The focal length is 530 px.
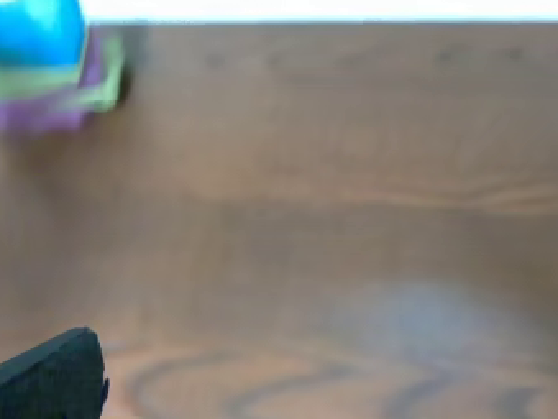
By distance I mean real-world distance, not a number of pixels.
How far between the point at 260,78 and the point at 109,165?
229 millimetres

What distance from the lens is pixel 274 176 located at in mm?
628

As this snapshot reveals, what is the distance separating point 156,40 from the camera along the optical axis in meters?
0.856

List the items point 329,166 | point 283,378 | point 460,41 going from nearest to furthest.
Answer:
point 283,378, point 329,166, point 460,41

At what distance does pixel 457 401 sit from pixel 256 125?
40.9 cm

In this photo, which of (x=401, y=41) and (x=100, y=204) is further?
(x=401, y=41)

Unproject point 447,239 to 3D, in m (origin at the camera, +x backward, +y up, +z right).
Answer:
(-0.526, -0.030, 0.171)

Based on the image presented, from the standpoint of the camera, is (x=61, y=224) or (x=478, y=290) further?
(x=61, y=224)

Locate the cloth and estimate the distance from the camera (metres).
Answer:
(25,23), 0.697 metres

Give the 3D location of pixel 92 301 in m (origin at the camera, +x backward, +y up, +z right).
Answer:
(-0.575, -0.092, -0.185)

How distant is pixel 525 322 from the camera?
1.496 feet

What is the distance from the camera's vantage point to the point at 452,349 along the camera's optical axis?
1.503 ft

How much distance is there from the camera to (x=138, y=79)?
2.620 ft

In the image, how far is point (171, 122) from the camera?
72.3cm

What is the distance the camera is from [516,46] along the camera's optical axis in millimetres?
681

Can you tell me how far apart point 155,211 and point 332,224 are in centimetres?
20.7

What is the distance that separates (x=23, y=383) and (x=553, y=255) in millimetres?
506

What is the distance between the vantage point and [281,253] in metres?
0.559
